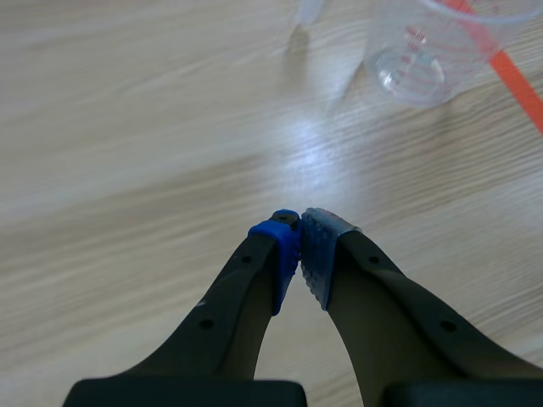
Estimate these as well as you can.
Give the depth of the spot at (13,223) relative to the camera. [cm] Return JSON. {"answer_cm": 20.1}
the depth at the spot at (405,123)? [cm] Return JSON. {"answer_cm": 24.5}
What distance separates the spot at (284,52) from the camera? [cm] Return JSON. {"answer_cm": 26.0}
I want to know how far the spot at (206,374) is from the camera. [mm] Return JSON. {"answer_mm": 59}
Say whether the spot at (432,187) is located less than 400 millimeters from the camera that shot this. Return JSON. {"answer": true}
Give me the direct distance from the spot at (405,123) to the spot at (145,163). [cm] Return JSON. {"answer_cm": 18.7}
